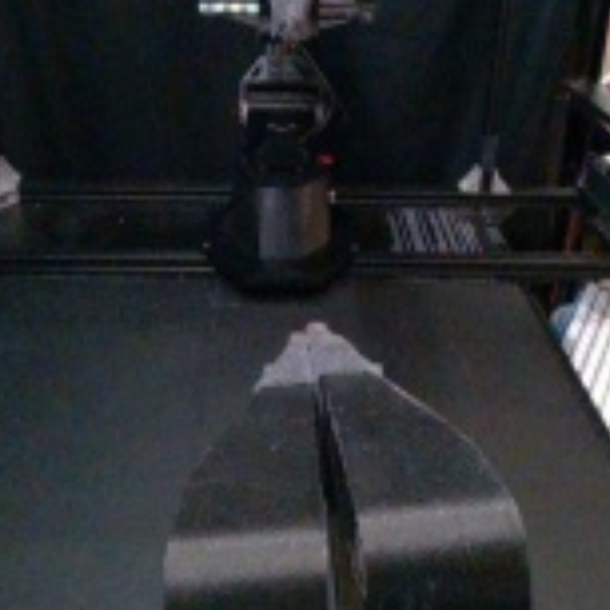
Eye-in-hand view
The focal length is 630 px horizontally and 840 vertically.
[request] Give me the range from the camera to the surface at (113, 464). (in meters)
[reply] 0.552 meters
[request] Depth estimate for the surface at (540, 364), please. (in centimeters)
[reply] 68.6 centimeters
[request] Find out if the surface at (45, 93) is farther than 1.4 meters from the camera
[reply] no
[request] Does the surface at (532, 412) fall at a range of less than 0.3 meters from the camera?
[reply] no
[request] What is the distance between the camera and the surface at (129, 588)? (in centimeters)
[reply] 46.7 centimeters
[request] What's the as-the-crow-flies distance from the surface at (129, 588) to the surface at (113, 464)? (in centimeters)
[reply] 10.7 centimeters
